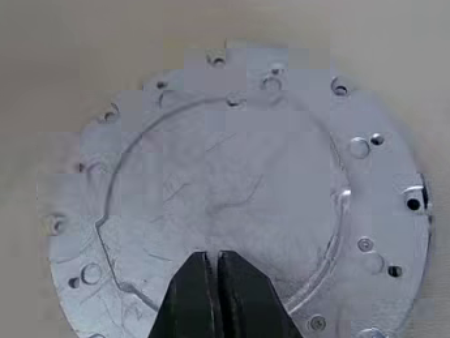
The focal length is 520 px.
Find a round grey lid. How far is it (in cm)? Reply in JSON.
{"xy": [251, 152], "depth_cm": 11.8}
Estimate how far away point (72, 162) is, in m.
0.132
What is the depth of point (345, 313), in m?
0.105
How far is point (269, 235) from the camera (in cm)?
10.9
